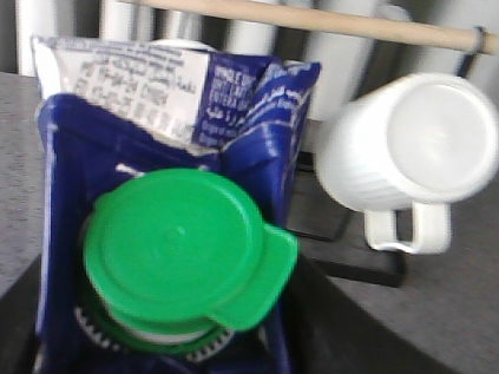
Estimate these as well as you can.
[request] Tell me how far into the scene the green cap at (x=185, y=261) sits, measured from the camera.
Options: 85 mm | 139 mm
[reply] 85 mm
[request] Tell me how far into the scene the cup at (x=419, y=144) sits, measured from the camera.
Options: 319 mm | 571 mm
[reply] 319 mm
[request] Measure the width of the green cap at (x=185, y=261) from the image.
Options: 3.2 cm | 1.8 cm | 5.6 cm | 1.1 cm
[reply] 3.2 cm
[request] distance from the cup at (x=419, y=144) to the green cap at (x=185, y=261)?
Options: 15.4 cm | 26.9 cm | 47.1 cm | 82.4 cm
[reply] 26.9 cm
